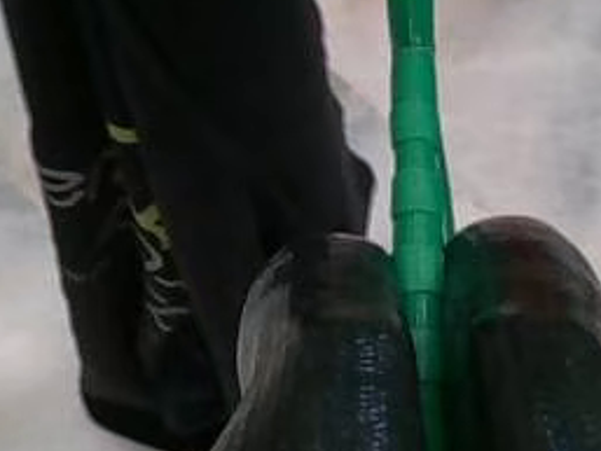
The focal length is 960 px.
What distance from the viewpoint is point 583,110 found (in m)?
1.026

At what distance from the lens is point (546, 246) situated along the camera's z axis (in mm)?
87

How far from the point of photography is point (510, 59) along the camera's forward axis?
1.047m

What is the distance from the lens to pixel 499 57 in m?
1.047

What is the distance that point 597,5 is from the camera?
1.091m

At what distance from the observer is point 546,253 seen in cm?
8.5

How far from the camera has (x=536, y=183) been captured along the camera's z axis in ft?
3.219

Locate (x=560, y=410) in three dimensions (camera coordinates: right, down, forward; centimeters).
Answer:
(1.8, 1.2, 6.3)

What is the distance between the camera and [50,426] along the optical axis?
0.835m

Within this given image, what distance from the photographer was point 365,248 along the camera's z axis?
0.292 feet

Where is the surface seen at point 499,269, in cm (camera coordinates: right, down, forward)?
(1.7, 0.4, 8.1)

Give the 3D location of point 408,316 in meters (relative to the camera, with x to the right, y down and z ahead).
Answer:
(0.010, 0.008, 0.083)
